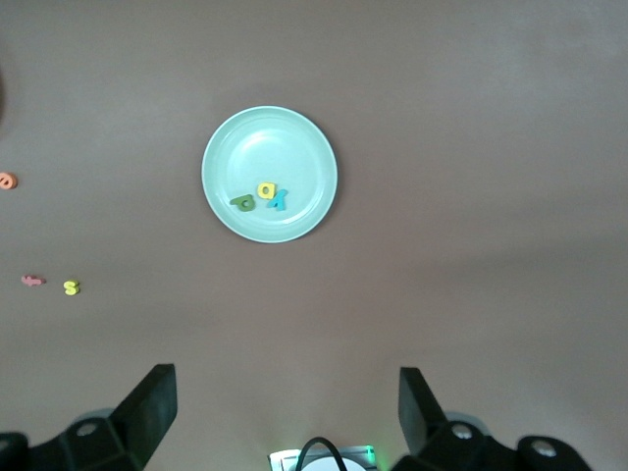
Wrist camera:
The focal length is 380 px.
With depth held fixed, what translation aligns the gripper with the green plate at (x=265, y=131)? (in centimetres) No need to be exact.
left: 6 cm and up: 17 cm
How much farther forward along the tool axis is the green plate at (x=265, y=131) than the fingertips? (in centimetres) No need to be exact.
41 cm
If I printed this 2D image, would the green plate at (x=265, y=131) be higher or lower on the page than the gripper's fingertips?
higher
